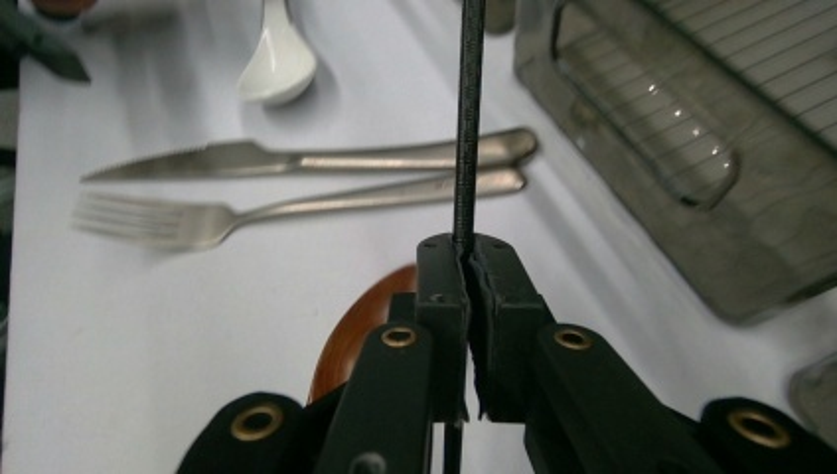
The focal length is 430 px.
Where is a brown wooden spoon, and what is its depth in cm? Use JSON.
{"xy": [364, 316], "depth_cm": 15.1}
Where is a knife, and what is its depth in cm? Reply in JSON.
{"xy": [235, 158], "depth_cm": 21.2}
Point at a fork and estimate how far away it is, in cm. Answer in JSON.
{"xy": [160, 224], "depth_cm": 20.1}
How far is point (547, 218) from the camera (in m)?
0.17
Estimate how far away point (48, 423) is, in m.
0.17
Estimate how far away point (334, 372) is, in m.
0.14
